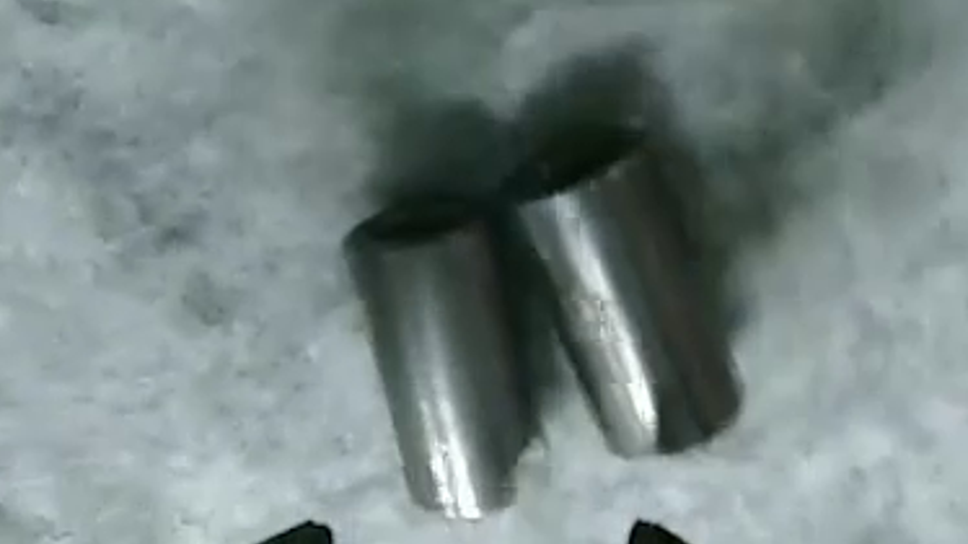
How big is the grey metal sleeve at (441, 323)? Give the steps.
Actual size ~ 3.7 cm
Endpoints: (411, 205), (491, 511)
Apparent size = sqrt((491 - 411)**2 + (511 - 205)**2) = 316 px
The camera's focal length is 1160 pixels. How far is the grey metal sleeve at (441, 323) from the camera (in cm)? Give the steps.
Depth = focal length * actual size / apparent size = 1160 * 3.7 / 316 = 13.6 cm
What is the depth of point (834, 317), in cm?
14.2
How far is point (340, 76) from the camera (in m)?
0.131
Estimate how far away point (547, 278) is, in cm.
13.0
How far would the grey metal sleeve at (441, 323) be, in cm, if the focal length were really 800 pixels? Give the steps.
Depth = focal length * actual size / apparent size = 800 * 3.7 / 316 = 9.4 cm
